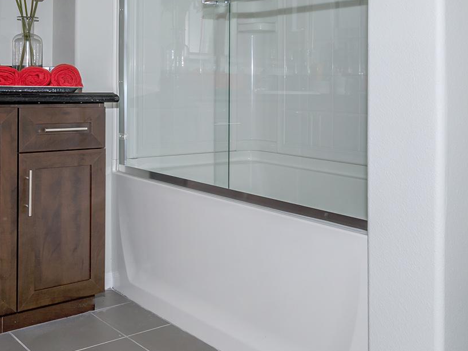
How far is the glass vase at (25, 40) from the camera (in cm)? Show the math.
Endpoints: (27, 16), (26, 67)
True size ≈ 21.2 cm
Apparent size = √((27 - 26)² + (67 - 16)²) = 51 px
Focal length ≈ 630 px
Distance from the camera = focal length · true size / apparent size = 630 · 21.2 / 51 = 261.9 cm
